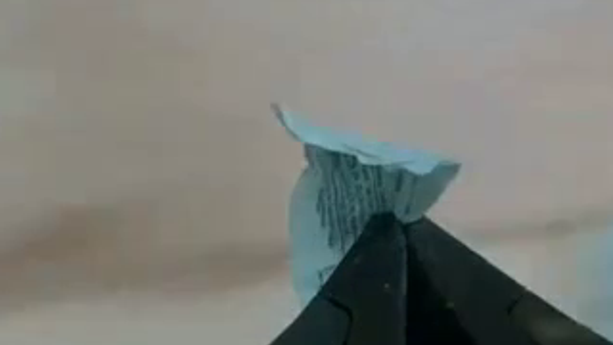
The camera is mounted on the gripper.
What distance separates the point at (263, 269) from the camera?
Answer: It's 18.6 centimetres away.
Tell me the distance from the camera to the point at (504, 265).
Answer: The point at (504, 265) sits about 21.7 centimetres away.
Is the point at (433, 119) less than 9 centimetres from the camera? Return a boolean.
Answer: False
